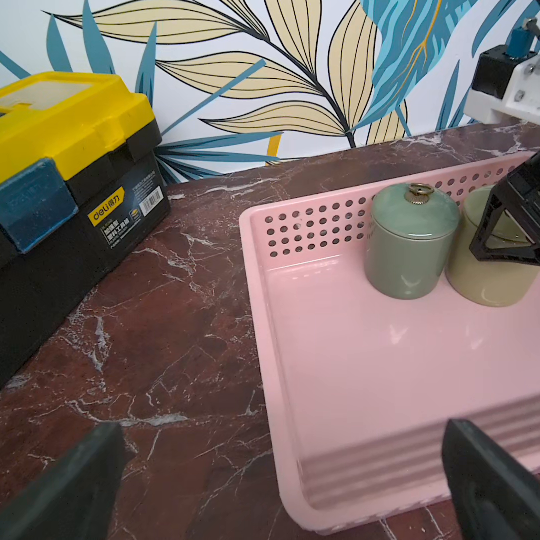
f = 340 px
Q1. If you covered the half of the photo that does show the green canister at <414, 217>, which half would stay visible, left or right?
A1. left

Q2. If the goal is to get the green canister at <414, 217> nearer the photo's vertical midline, should I tap its right or left side?
A2. right

